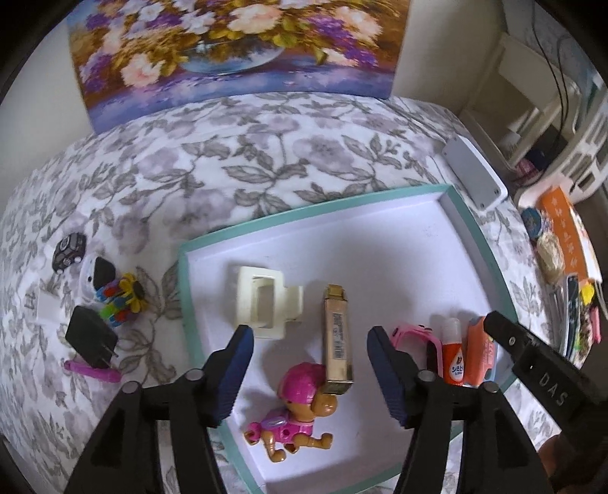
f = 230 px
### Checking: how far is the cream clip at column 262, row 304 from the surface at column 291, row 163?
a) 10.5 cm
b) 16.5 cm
b) 16.5 cm

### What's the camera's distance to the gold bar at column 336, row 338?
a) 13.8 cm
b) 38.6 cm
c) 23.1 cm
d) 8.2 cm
a) 13.8 cm

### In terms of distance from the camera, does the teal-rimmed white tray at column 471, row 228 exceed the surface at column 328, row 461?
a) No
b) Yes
b) Yes

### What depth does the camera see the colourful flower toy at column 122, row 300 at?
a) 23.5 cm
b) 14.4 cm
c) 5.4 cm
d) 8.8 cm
b) 14.4 cm

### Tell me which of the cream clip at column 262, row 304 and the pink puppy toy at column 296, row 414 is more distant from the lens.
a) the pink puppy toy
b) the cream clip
b) the cream clip

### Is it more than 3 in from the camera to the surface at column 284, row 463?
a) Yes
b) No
a) Yes

